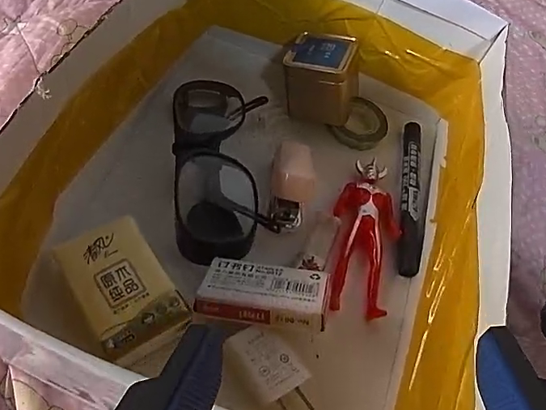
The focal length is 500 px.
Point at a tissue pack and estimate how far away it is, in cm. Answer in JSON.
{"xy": [117, 284], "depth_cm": 24.4}
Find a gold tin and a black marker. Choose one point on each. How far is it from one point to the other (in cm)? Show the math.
Gold tin: at (319, 77), depth ≈ 34.0 cm
Black marker: at (412, 198), depth ≈ 35.5 cm
Offset in the image plane ≈ 10.7 cm
Depth offset = 35.5 - 34.0 = 1.5 cm
Distance = sqrt(offset in the image plane^2 + depth offset^2) = sqrt(10.7^2 + 1.5^2) = 10.8 cm
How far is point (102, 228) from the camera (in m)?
0.258
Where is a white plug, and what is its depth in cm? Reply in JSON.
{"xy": [271, 373], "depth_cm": 25.1}
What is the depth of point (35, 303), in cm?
23.4
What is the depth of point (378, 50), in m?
0.377
